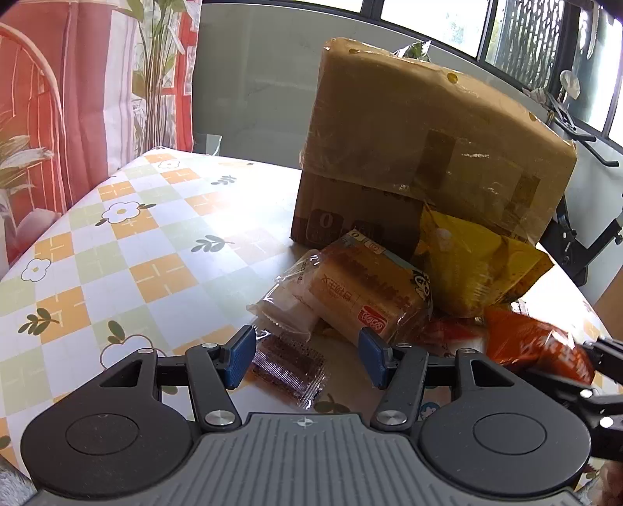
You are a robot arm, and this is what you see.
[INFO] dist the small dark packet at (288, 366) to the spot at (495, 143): 10.6 in
